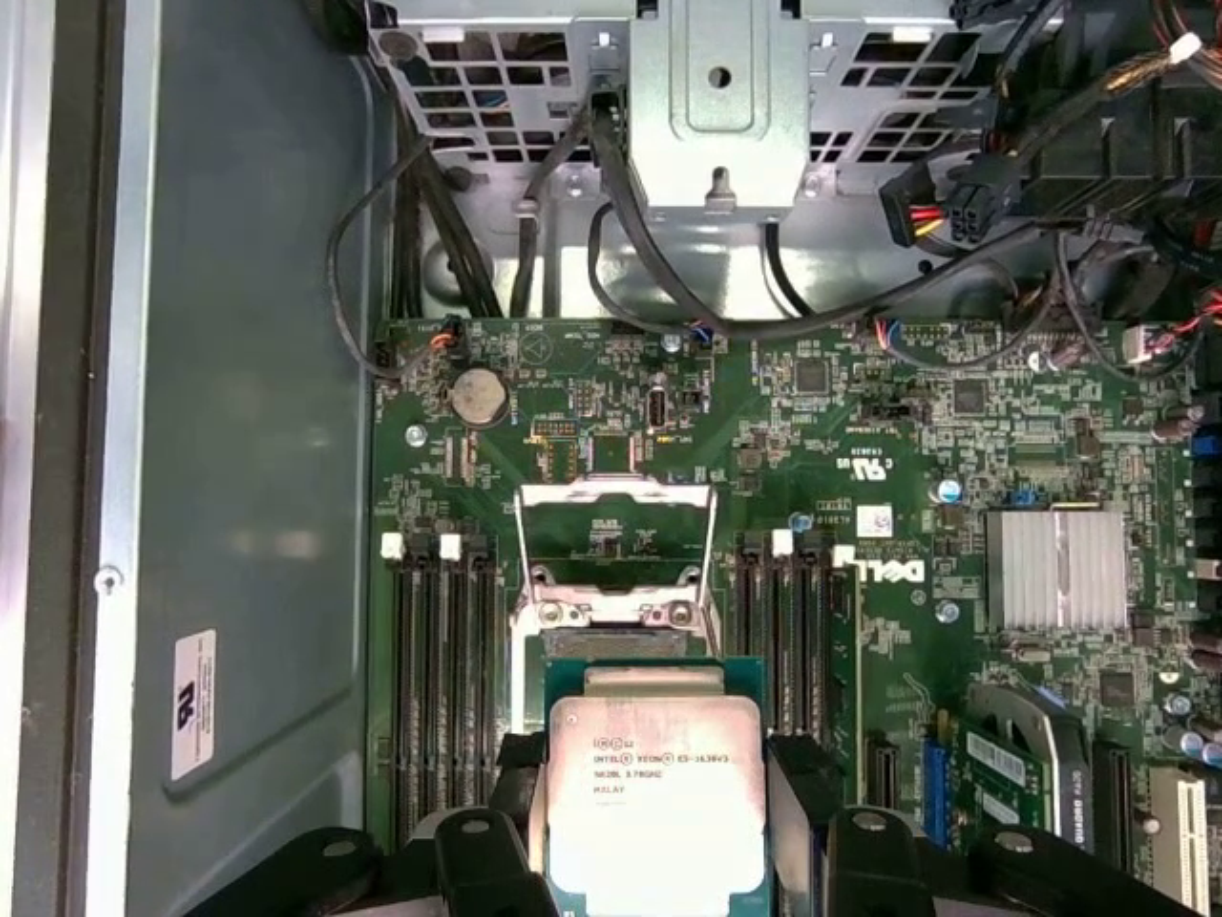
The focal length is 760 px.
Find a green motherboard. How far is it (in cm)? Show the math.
Location: (867, 476)
Edge pixels: (372, 581), (1195, 584)
Span in the image = sqrt((1195 - 372)^2 + (584 - 581)^2) = 823 px
True span ≈ 30.1 cm
Depth = focal length * true span / span in the image = 760 * 30.1 / 823 = 27.8 cm
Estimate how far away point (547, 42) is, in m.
0.22
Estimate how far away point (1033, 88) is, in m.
0.21
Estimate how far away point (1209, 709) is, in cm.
27.1
